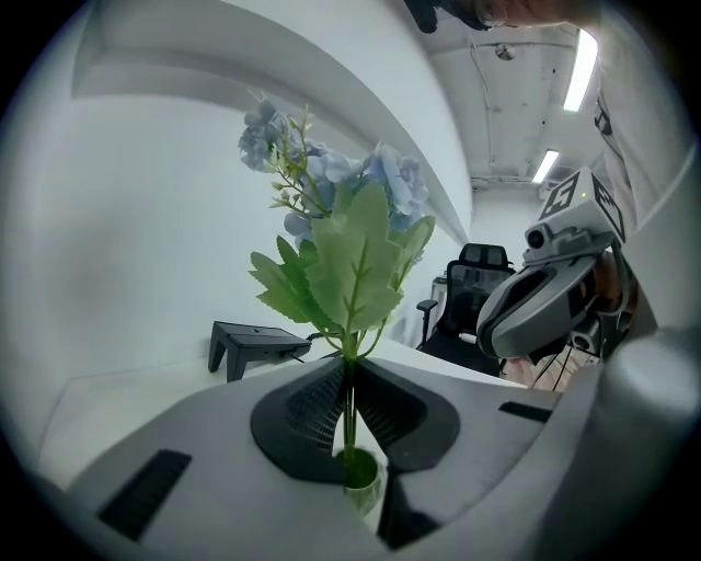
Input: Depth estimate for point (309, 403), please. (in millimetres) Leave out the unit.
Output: 66
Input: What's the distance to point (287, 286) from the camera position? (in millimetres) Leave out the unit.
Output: 101
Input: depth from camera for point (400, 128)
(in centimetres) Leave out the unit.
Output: 46.3
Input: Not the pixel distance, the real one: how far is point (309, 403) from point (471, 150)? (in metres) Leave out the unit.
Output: 3.959
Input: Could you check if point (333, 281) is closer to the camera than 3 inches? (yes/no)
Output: no
